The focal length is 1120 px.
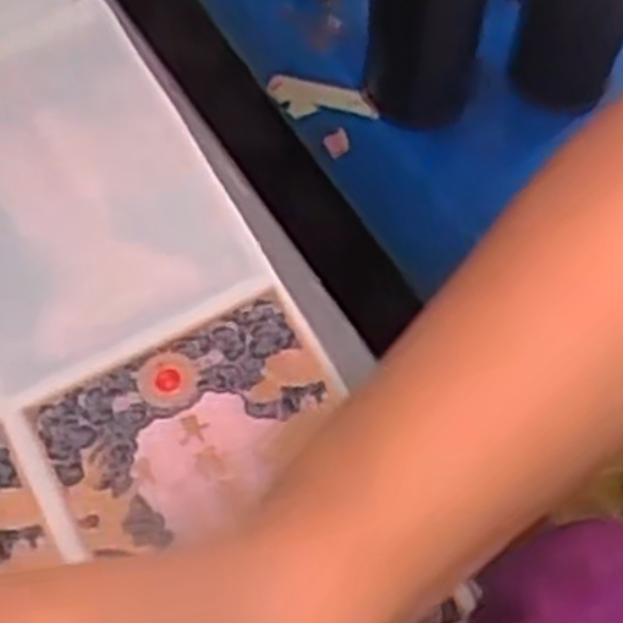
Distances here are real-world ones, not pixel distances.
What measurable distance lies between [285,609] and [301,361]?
169 millimetres

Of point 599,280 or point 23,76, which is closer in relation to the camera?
point 599,280

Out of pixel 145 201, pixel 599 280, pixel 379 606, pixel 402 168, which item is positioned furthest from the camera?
pixel 402 168

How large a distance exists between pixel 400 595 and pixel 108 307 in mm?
193

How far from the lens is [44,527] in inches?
14.72

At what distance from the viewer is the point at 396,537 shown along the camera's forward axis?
257 mm

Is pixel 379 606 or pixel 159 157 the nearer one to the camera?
pixel 379 606

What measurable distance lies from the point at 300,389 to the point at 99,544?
8.4 centimetres

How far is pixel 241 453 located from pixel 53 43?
199 mm

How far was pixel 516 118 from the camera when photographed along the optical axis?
32.67 inches

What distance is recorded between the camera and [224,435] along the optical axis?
38.6 centimetres

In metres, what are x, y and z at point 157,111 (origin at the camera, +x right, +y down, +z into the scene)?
(-0.060, -0.078, 0.449)

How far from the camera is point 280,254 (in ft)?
1.367

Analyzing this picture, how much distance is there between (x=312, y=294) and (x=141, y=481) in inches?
3.49

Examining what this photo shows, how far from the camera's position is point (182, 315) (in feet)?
1.340

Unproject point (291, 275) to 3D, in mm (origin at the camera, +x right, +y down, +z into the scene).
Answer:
(-7, -13, 411)

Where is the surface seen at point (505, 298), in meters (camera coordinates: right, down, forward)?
(0.053, -0.004, 0.304)

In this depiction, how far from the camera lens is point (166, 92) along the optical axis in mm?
451

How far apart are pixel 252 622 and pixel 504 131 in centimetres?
65.1

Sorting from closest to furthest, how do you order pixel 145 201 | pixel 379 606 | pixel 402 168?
pixel 379 606 → pixel 145 201 → pixel 402 168

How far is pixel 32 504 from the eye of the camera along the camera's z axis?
1.238 feet

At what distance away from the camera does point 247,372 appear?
39.7 cm
